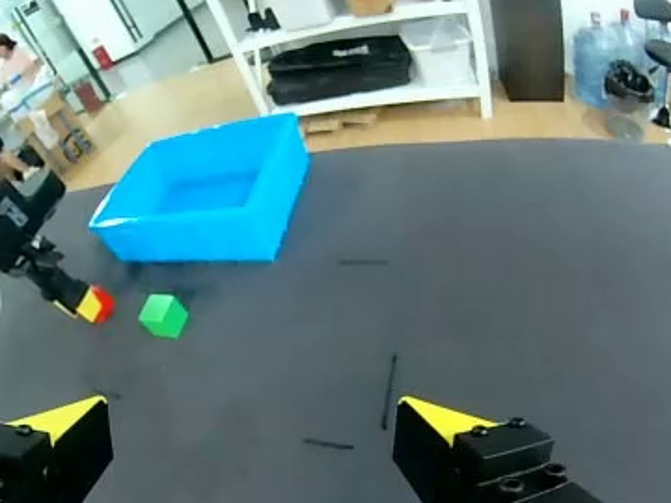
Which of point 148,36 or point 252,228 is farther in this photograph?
point 148,36

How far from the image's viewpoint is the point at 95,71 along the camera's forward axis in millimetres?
3345

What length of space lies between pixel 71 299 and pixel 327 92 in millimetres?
1708

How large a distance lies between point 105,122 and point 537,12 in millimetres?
3511

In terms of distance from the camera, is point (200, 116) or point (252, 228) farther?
point (200, 116)

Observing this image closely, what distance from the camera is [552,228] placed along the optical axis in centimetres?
32.6

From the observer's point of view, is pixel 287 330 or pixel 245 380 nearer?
pixel 245 380

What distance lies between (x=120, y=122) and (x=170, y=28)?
1.122 metres

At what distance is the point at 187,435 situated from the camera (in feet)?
0.903

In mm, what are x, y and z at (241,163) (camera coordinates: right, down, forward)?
(-118, -114, 487)

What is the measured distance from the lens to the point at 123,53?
3281mm

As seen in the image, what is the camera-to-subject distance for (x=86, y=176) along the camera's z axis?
92.97 inches

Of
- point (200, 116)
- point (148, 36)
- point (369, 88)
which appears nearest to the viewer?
point (369, 88)

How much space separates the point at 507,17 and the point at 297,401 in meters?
1.840

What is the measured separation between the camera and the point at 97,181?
2.231 m

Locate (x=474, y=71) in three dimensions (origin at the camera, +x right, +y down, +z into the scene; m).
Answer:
(0.678, -0.832, 1.636)

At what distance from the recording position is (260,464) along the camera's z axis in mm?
249

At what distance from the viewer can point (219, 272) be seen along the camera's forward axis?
1.291 feet

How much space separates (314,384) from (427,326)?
0.097m

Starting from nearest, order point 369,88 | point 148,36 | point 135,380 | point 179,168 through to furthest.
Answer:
point 135,380
point 179,168
point 369,88
point 148,36

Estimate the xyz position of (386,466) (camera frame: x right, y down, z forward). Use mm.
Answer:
(39, 140, 232)

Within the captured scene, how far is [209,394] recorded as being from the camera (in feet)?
0.981

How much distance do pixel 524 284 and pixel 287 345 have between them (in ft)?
0.665
